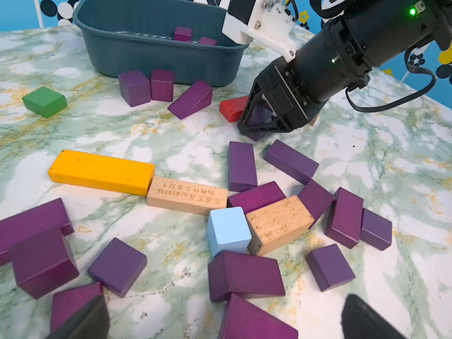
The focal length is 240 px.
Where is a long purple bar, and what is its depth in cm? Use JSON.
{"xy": [343, 230], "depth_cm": 23.8}
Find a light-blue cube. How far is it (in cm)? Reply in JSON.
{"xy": [229, 232], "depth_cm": 19.6}
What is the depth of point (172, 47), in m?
0.32
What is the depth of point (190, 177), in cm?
26.5
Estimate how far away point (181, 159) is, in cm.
27.9
